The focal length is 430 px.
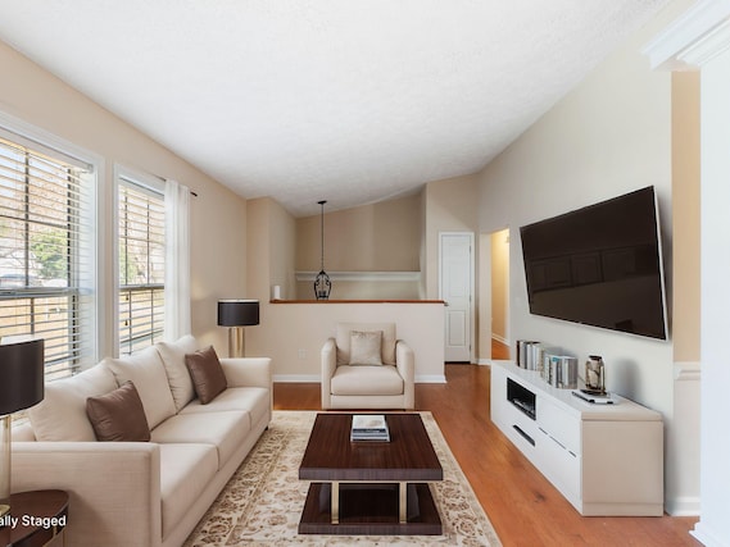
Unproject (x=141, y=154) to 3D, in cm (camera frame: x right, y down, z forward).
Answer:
(-175, -94, 332)

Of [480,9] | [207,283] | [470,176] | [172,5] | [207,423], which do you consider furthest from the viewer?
[470,176]

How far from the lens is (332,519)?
91.7 inches

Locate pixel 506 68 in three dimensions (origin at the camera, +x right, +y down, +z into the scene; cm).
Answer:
(106, -155, 323)

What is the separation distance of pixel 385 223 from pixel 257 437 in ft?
18.0

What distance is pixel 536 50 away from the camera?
3005 millimetres

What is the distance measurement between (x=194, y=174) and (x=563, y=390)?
384 cm

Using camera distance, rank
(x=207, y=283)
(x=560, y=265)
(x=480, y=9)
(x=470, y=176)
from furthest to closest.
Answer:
(x=470, y=176)
(x=207, y=283)
(x=560, y=265)
(x=480, y=9)

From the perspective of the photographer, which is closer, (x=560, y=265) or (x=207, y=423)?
(x=207, y=423)

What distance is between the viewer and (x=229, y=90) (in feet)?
9.07

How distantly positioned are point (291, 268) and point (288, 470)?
499cm

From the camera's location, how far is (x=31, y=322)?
2.35 m

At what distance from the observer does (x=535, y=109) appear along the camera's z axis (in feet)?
13.8

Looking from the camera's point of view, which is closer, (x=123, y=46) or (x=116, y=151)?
(x=123, y=46)

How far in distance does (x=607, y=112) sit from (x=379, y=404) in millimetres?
3304

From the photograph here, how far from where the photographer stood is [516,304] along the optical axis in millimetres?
5080

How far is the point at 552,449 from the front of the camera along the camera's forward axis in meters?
2.95

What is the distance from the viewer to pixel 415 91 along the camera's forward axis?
3.36 meters

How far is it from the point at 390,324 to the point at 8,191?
3.83 meters

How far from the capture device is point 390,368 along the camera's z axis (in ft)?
15.6

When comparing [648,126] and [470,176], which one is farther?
[470,176]

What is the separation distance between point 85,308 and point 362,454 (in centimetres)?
203

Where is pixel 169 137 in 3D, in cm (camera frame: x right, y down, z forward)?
(-159, -111, 346)
